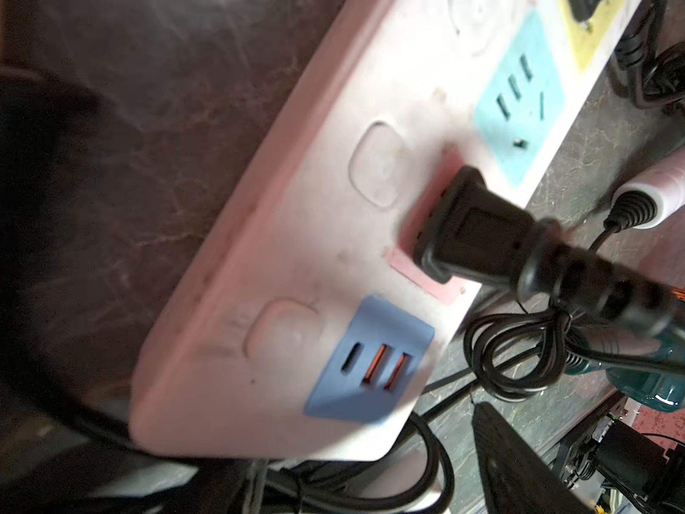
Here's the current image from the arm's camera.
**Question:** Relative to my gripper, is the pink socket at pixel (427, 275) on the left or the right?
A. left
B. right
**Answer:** B. right

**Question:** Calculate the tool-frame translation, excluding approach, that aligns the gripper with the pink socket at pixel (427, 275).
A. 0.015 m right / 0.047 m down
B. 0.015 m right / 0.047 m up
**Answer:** B. 0.015 m right / 0.047 m up

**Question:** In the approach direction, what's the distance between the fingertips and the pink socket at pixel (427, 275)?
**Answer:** 0.008 m

